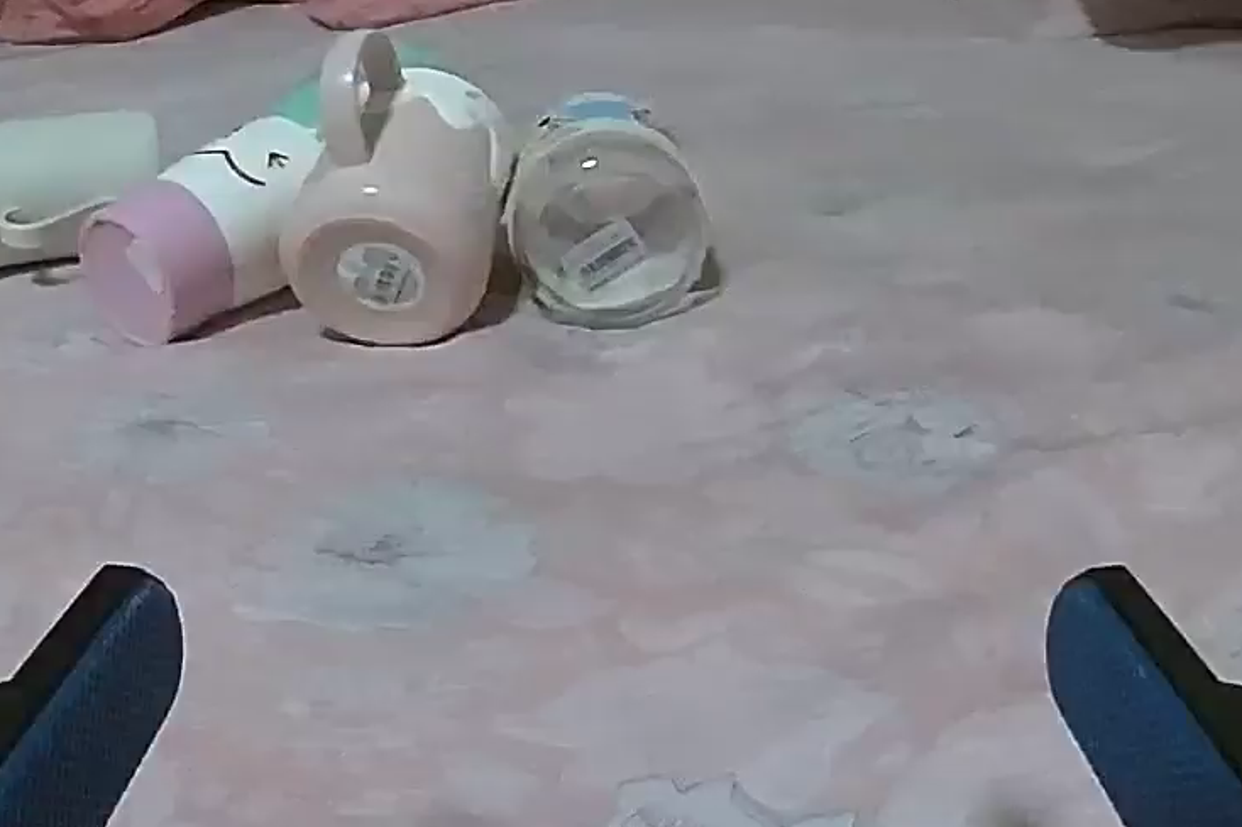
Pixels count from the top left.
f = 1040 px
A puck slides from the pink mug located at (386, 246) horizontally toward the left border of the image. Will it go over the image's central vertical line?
No
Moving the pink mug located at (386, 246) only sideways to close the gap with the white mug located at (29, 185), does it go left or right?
Left
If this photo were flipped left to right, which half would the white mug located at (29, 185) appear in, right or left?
Right
